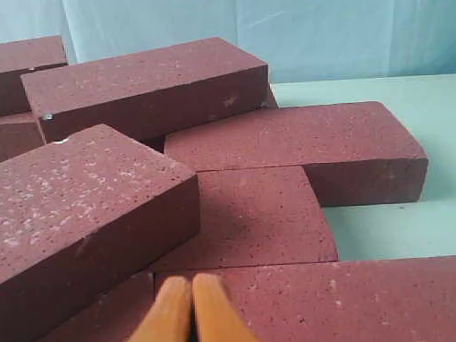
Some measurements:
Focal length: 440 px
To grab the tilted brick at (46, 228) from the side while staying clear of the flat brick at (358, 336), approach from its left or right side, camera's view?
Left.
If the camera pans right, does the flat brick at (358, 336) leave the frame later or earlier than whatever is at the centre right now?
Later.
